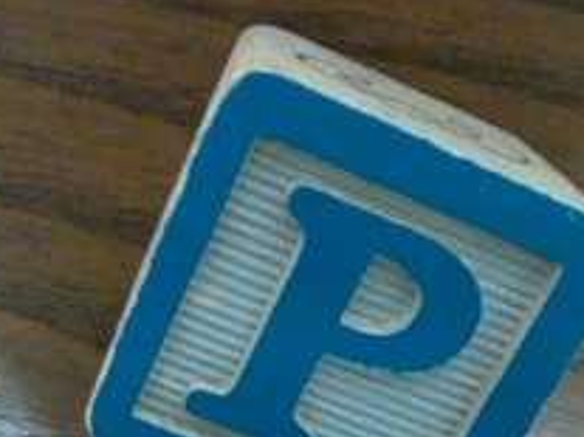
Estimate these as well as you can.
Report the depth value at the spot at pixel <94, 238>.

9.2 cm, roughly.

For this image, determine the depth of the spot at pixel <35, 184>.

9.1 cm or so.

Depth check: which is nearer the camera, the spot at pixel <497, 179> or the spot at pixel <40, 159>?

That's the spot at pixel <497, 179>.

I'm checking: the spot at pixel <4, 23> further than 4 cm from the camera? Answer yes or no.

Yes.

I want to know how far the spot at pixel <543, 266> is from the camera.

It's roughly 6.1 cm from the lens.

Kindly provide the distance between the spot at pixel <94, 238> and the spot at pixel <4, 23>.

Around 2.2 cm.

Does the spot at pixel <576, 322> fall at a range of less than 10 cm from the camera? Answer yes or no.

Yes.

